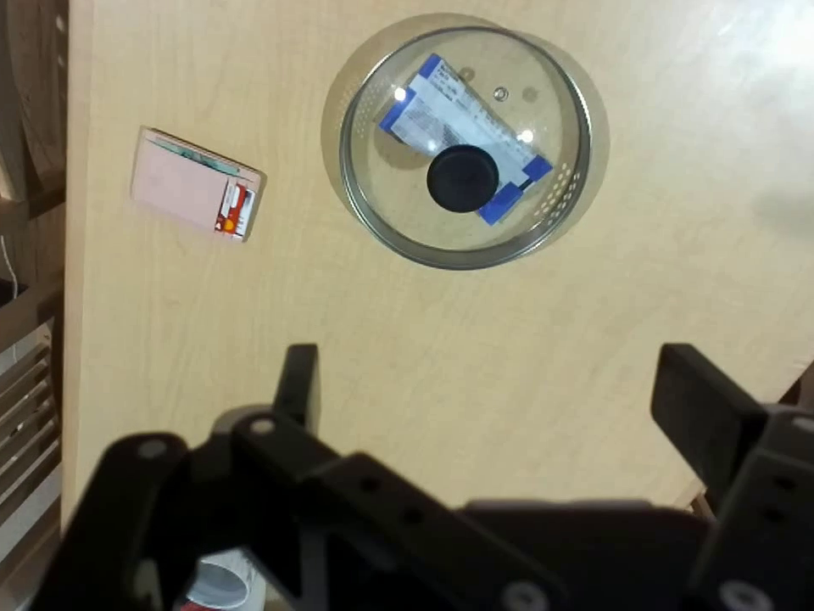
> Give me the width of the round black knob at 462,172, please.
About 53 mm across.
